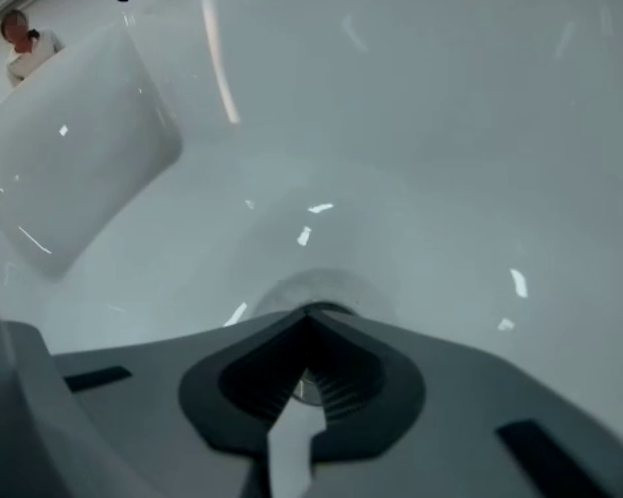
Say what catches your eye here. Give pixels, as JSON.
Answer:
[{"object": "stopper", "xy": [304, 389]}]

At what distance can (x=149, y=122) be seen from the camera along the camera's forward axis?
337 millimetres

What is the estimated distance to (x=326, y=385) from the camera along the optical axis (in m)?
0.097

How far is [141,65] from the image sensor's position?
249 mm

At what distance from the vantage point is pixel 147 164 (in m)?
0.381

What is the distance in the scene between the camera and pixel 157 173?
402 millimetres
